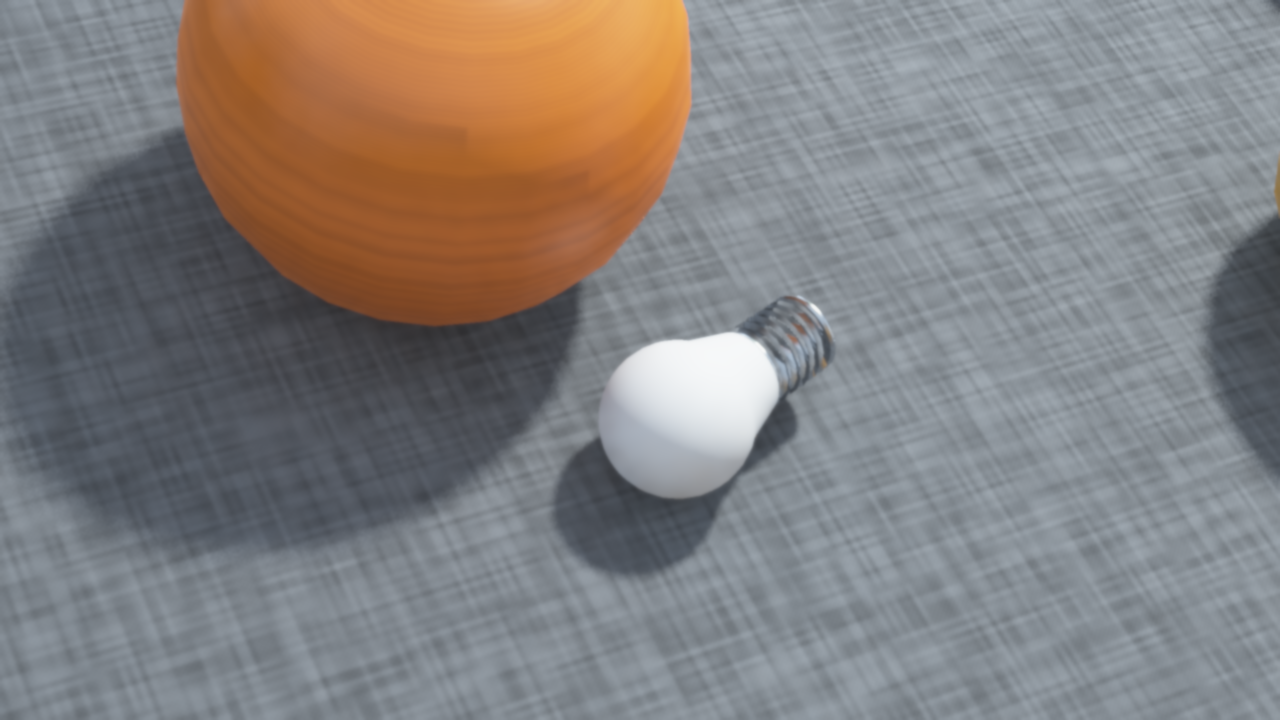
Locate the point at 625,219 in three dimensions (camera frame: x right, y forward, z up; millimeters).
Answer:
(-2, 369, 21)

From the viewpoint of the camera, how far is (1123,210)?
0.44m

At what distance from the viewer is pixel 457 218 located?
13.77 inches

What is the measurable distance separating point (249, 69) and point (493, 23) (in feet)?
0.12

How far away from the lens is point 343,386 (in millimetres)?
385

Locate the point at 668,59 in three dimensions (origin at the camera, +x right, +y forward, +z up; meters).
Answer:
(0.004, 0.364, 0.045)

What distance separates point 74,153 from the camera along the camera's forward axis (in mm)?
405

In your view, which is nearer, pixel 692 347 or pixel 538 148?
pixel 538 148

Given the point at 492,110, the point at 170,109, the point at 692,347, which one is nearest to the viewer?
the point at 492,110

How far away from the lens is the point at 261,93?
34.8 centimetres

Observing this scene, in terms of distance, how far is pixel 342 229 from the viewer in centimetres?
35.3

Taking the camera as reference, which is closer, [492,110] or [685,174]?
[492,110]

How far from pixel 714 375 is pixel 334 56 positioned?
75mm

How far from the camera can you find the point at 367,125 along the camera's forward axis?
0.34 metres

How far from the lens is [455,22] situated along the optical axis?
0.34 m

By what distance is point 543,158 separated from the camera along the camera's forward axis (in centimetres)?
34.9

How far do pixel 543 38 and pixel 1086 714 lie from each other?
0.13 metres

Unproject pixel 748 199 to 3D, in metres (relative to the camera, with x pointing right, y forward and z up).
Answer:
(0.019, 0.425, 0.028)

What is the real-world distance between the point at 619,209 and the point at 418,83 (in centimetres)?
4.0

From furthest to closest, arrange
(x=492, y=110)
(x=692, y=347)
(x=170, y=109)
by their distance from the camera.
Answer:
(x=170, y=109), (x=692, y=347), (x=492, y=110)

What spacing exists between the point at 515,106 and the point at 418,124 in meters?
0.01

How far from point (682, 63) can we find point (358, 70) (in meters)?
0.05

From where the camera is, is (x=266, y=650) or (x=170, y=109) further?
(x=170, y=109)
